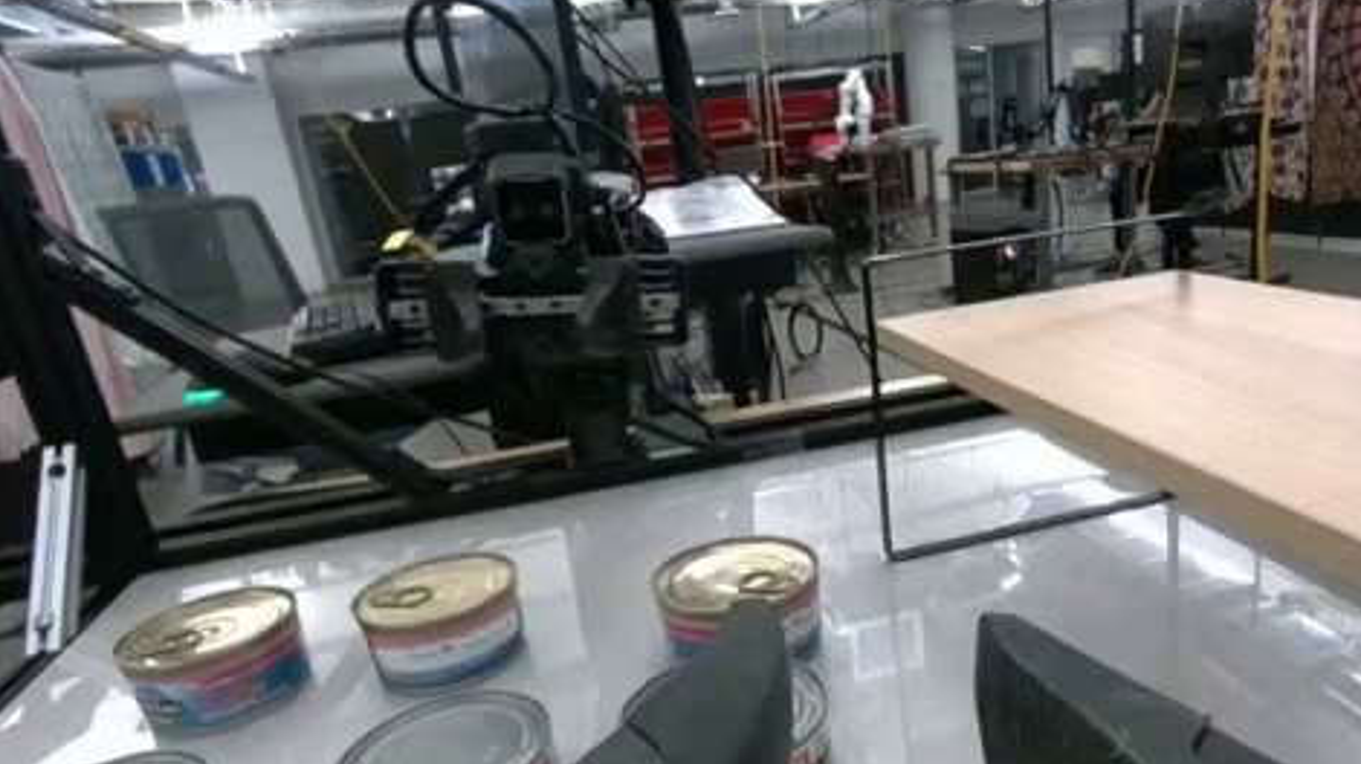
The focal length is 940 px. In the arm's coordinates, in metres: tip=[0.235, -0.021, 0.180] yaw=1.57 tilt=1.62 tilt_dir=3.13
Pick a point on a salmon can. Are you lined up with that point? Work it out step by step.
Salmon can: pixel (432, 612)
Where the gripper would land if lowered vertically: below the image
Offset right in the image ≈ -0.217 m
Offset up in the image ≈ 0.346 m
Image right, in the arm's axes = (cos(yaw), sin(yaw)) = (cos(1.57), sin(1.57)) = (0.001, 1.000)
Image up, in the arm's axes = (-sin(yaw), cos(yaw)) = (-1.000, 0.001)
Move = offset right × image right + offset up × image up = -0.217 × (0.001, 1.000) + 0.346 × (-1.000, 0.001) = (-0.346, -0.217) m
Target = tip + move = (0.235, -0.021) + (-0.346, -0.217) = (-0.111, -0.238) m
Distance to move = √((-0.346)² + (-0.217)²) = 0.408 m
Lined up (within 0.02 m)? 0.408 ≥ 0.02, so no
